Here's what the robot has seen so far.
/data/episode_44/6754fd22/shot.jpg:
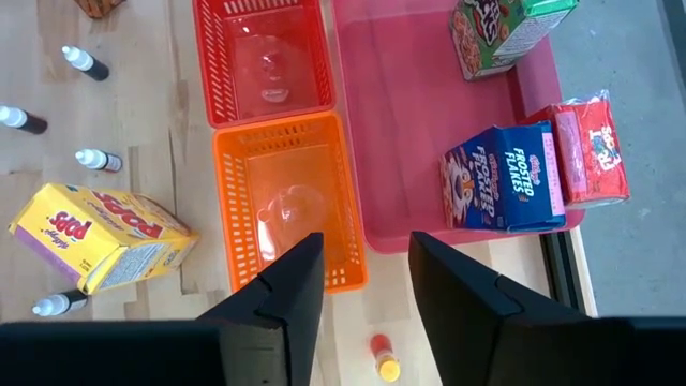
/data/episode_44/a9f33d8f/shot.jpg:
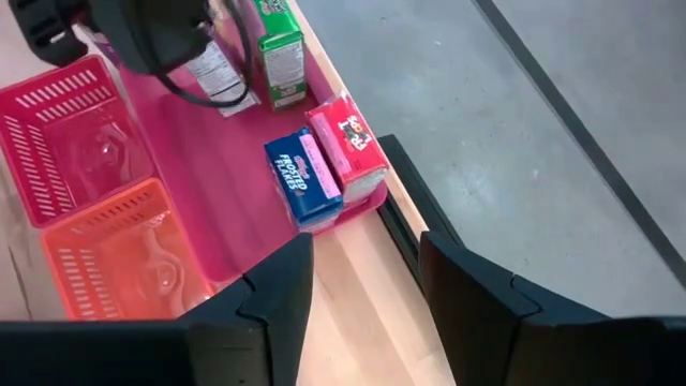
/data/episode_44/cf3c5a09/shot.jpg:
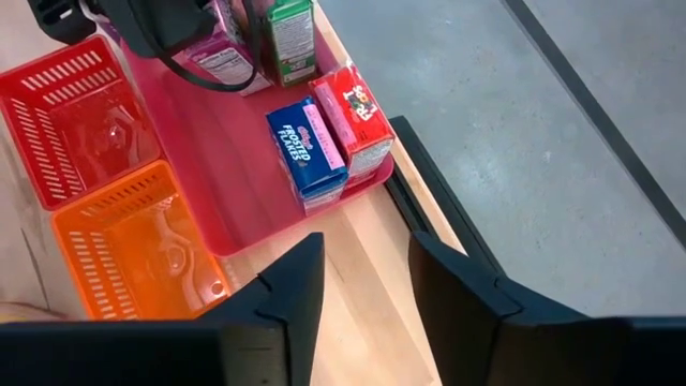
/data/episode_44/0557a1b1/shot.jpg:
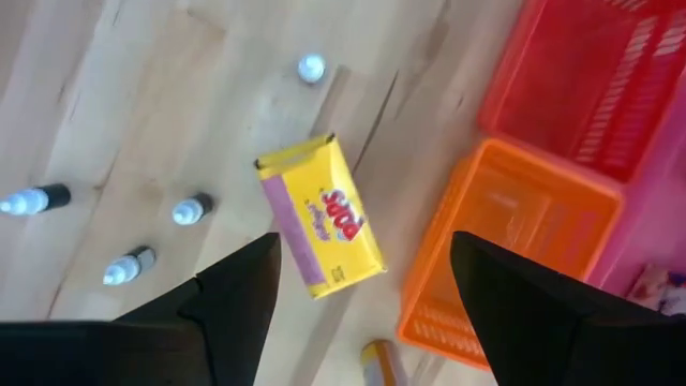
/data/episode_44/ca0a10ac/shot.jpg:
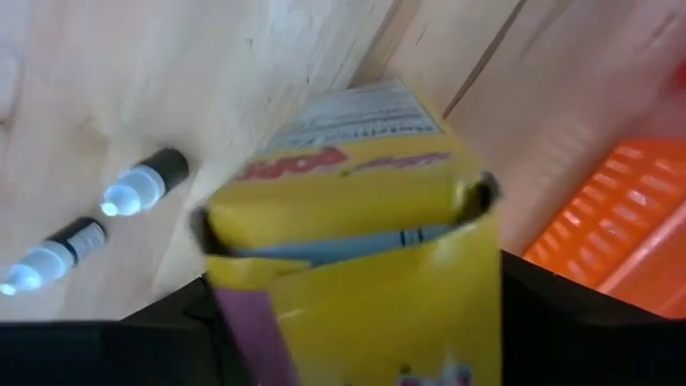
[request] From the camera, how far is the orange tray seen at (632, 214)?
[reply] 12.6 cm.
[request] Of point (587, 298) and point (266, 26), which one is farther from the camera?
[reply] Point (266, 26).
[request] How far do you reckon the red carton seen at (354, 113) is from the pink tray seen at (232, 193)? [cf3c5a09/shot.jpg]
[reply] 18.1 cm.
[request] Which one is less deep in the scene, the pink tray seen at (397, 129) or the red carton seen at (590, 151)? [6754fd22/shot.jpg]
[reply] The red carton.
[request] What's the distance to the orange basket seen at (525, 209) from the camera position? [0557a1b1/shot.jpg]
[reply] 29.2 cm.
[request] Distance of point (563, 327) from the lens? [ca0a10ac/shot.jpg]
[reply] 6.0 cm.
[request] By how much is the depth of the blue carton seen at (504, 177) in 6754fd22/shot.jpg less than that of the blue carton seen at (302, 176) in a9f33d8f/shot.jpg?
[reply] 3.5 cm.
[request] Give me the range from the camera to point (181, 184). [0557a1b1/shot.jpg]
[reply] 27.7 cm.
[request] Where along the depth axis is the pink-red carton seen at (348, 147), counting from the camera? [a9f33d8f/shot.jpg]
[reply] 27.2 cm.
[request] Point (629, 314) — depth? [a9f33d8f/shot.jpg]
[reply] 118.5 cm.
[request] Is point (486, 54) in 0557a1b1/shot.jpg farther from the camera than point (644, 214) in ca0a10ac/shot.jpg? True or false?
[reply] True.
